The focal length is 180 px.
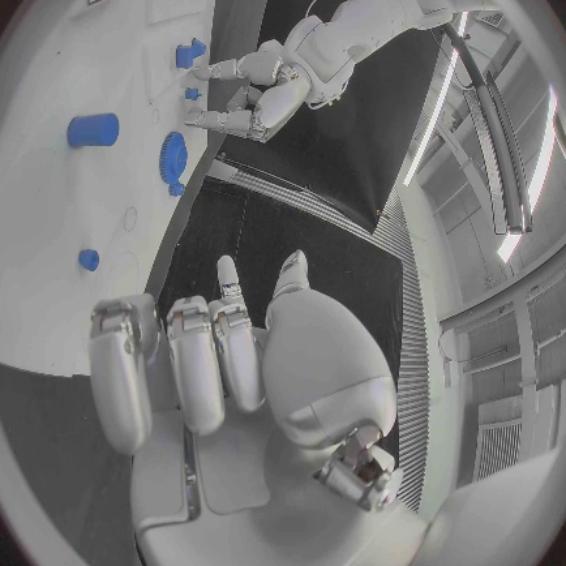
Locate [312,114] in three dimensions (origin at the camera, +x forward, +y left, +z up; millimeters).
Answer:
(662, -138, 626)

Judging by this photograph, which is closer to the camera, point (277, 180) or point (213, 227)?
point (213, 227)

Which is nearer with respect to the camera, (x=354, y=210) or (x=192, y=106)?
(x=192, y=106)

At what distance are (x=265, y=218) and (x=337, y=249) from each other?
0.391 meters

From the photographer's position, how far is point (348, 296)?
33.44 inches

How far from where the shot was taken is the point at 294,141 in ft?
2.511

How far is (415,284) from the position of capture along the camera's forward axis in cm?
104.7

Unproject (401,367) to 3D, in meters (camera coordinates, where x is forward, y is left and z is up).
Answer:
(0.855, -0.693, -0.400)

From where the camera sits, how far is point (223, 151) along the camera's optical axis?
84.4 cm

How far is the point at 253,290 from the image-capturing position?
738mm

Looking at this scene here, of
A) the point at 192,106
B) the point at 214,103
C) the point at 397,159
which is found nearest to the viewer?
the point at 192,106

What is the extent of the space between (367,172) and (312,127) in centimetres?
34.0

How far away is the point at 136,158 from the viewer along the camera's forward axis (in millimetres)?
134

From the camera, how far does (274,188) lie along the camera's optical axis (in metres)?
0.916

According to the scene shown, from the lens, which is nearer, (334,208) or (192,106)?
(192,106)

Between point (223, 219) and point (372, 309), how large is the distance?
83.9 centimetres

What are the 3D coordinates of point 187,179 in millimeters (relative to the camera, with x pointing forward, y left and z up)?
(294, 190, 164)

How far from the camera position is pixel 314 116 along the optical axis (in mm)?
666

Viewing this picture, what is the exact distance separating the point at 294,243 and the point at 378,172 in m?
0.550

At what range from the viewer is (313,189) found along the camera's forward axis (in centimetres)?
91.7

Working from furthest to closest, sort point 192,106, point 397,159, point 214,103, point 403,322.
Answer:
point 403,322
point 397,159
point 214,103
point 192,106

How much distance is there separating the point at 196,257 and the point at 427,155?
244.5 centimetres

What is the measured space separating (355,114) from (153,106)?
82.1 cm
